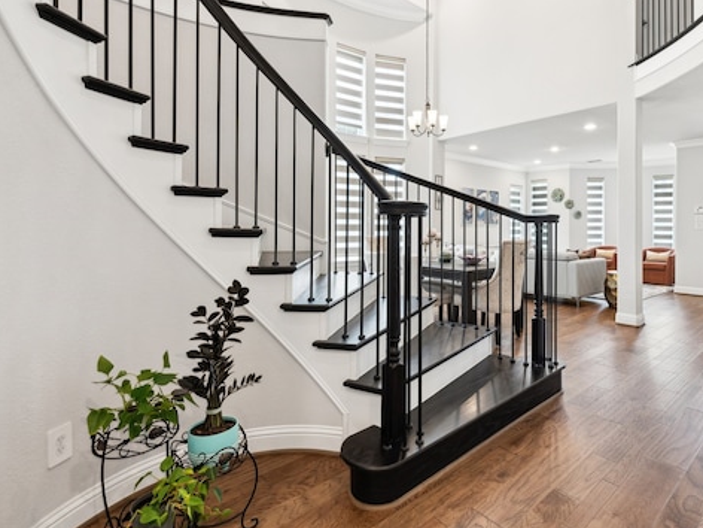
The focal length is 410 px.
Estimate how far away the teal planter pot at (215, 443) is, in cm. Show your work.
Edges: (186, 441), (243, 441)
True span ≈ 20.4 cm
Apparent span = 243 - 186 = 57 px
Distance from the camera = focal length × true span / apparent span = 410 × 20.4 / 57 = 146.7 cm
